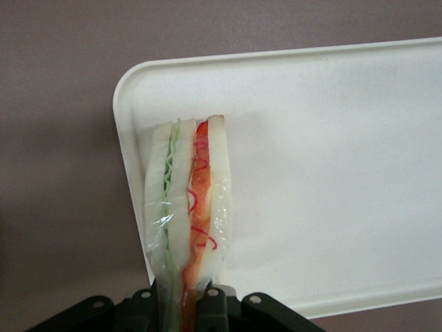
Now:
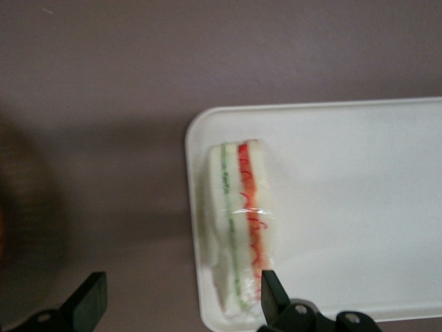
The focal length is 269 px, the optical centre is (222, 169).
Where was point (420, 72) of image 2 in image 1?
[400, 8]
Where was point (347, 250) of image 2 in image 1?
[323, 231]
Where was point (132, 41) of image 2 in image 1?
out of view
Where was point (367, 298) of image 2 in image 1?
[349, 285]
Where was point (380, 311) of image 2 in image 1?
[363, 298]
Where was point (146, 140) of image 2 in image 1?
[63, 110]
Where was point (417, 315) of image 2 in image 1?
[405, 299]
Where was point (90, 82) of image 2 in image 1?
out of view
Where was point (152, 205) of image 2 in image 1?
[83, 192]
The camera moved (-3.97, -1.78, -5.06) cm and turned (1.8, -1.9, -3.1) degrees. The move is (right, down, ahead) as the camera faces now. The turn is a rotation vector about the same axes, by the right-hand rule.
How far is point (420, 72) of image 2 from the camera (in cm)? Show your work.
Same point in image 1: (400, 8)
Lens distortion: small
Corrected for the turn = (400, 8) rotated by (-1.8, 1.9, 3.1) degrees = (418, 26)
Shift in y = 26 - 72 = -46 px
Pixels from centre = 26 - 169 = -143 px
Depth = (focal length * move down - pixels from centre * move ahead) / shift = (269 * (-1.78) - (-143) * (-5.06)) / (-46) = (-478.82 - 723.58) / (-46) = -1202.4 / (-46) = 26.1 cm
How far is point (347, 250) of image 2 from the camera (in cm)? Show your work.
Same point in image 1: (323, 231)
Lens distortion: small
Corrected for the turn = (323, 231) rotated by (-1.8, 1.9, 3.1) degrees = (330, 247)
Shift in x = 330 - 347 = -17 px
Pixels from centre = 330 - 222 = 108 px
Depth = (focal length * move right - pixels from centre * move ahead) / shift = (269 * (-3.97) - 108 * (-5.06)) / (-17) = (-1067.93 - (-546.48)) / (-17) = -521.45 / (-17) = 30.7 cm
